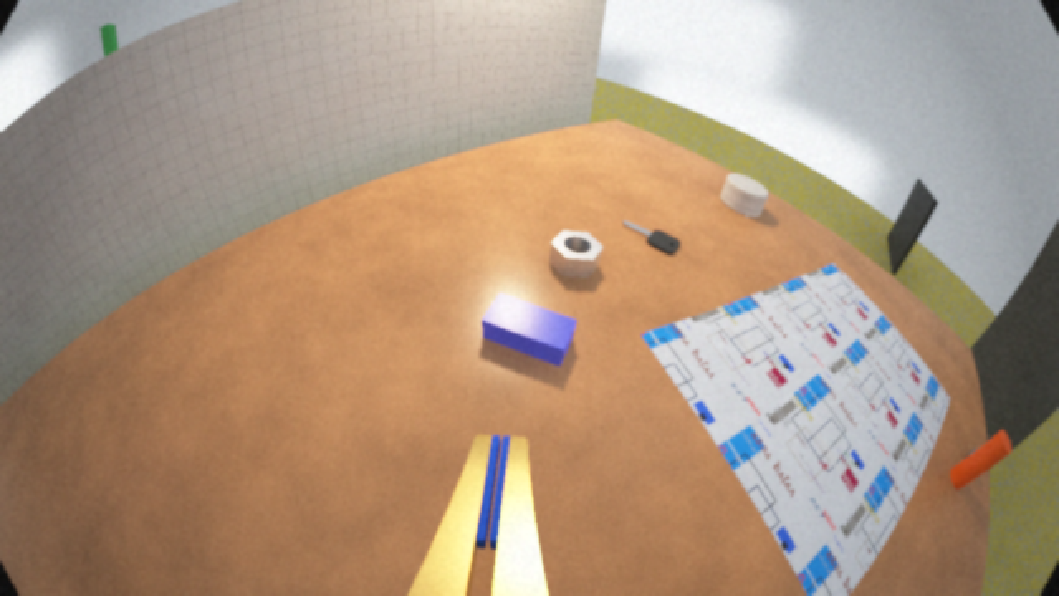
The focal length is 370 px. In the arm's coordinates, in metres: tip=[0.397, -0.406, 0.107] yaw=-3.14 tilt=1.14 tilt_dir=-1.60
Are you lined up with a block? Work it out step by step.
Block: at (528, 328)
Spot straight below the gripper: (500, 488)
Error right in the picture ≈ 0.009 m
Error up in the picture ≈ 0.083 m
Picture right, in the arm's axes = (cos(yaw), sin(yaw)) = (cos(-3.14), sin(-3.14)) = (-1.000, -0.002)
Picture up, in the arm's axes = (-sin(yaw), cos(yaw)) = (0.002, -1.000)
Move = error right * picture right + error up * picture up = 0.009 * (-1.000, -0.002) + 0.083 * (0.002, -1.000) = (-0.009, -0.083) m
Goal = tip + move = (0.397, -0.406) + (-0.009, -0.083) = (0.388, -0.489) m
Length of the move = sqrt((-0.009)^2 + (-0.083)^2) = 0.083 m
Lined up (within 0.02 m)? 0.083 >= 0.02, so no
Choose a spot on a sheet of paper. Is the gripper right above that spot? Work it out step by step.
Sheet of paper: at (811, 416)
Spot straight below the gripper: (500, 488)
Error right in the picture ≈ 0.194 m
Error up in the picture ≈ 0.034 m
Picture right, in the arm's axes = (cos(yaw), sin(yaw)) = (cos(-3.14), sin(-3.14)) = (-1.000, -0.002)
Picture up, in the arm's axes = (-sin(yaw), cos(yaw)) = (0.002, -1.000)
Move = error right * picture right + error up * picture up = 0.194 * (-1.000, -0.002) + 0.034 * (0.002, -1.000) = (-0.194, -0.034) m
Goal = tip + move = (0.397, -0.406) + (-0.194, -0.034) = (0.203, -0.440) m
Length of the move = sqrt((-0.194)^2 + (-0.034)^2) = 0.197 m
Lined up (within 0.02 m)? 0.197 >= 0.02, so no
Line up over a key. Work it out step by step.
Key: at (656, 239)
Spot straight below the gripper: (500, 488)
Error right in the picture ≈ 0.113 m
Error up in the picture ≈ 0.202 m
Picture right, in the arm's axes = (cos(yaw), sin(yaw)) = (cos(-3.14), sin(-3.14)) = (-1.000, -0.002)
Picture up, in the arm's axes = (-sin(yaw), cos(yaw)) = (0.002, -1.000)
Move = error right * picture right + error up * picture up = 0.113 * (-1.000, -0.002) + 0.202 * (0.002, -1.000) = (-0.113, -0.202) m
Goal = tip + move = (0.397, -0.406) + (-0.113, -0.202) = (0.284, -0.608) m
Length of the move = sqrt((-0.113)^2 + (-0.202)^2) = 0.231 m
Already lined up (within 0.02 m)? 0.231 >= 0.02, so no
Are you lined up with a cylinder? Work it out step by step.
Cylinder: at (743, 196)
Spot straight below the gripper: (500, 488)
Error right in the picture ≈ 0.238 m
Error up in the picture ≈ 0.286 m
Picture right, in the arm's axes = (cos(yaw), sin(yaw)) = (cos(-3.14), sin(-3.14)) = (-1.000, -0.002)
Picture up, in the arm's axes = (-sin(yaw), cos(yaw)) = (0.002, -1.000)
Move = error right * picture right + error up * picture up = 0.238 * (-1.000, -0.002) + 0.286 * (0.002, -1.000) = (-0.237, -0.286) m
Goal = tip + move = (0.397, -0.406) + (-0.237, -0.286) = (0.160, -0.692) m
Length of the move = sqrt((-0.237)^2 + (-0.286)^2) = 0.371 m
Lined up (within 0.02 m)? 0.371 >= 0.02, so no
